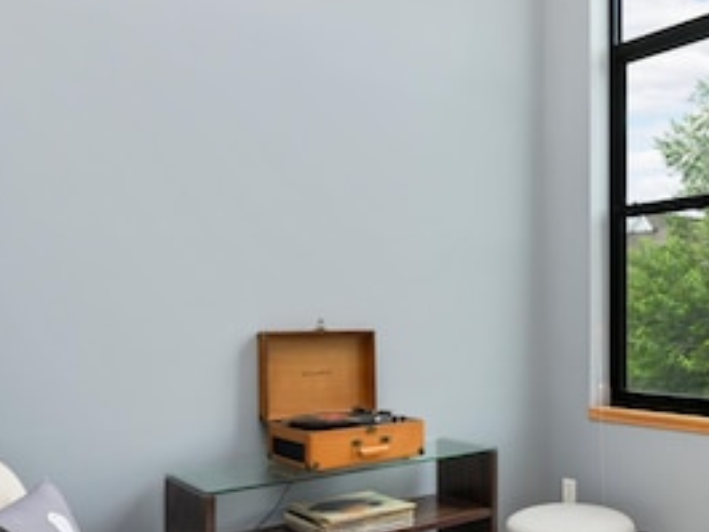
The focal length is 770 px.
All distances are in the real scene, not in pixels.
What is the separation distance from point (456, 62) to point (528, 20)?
0.50 metres

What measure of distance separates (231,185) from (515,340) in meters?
1.33

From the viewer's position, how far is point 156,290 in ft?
8.36

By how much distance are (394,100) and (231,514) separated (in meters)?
1.58

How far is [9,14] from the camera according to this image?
7.87 feet

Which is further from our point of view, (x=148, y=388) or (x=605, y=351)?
(x=605, y=351)

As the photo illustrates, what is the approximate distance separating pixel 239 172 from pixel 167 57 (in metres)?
0.39

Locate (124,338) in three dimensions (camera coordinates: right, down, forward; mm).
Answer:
(-645, 224, 2490)

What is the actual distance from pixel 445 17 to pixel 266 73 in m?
0.83

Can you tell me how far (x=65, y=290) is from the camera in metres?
2.42

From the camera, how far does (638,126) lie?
3196 mm

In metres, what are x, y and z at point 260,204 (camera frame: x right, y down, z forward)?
(-0.28, -0.19, 2.73)

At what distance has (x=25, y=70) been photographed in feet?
7.92

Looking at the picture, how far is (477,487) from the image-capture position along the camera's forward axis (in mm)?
2743

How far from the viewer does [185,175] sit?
2.61m

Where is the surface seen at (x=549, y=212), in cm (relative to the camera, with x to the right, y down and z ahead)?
(87, -24, 337)

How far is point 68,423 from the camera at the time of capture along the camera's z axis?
7.85 ft

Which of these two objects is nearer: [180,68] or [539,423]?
[180,68]

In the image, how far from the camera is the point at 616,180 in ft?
10.6

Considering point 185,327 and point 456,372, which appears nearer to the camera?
point 185,327

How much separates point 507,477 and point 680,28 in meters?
2.00
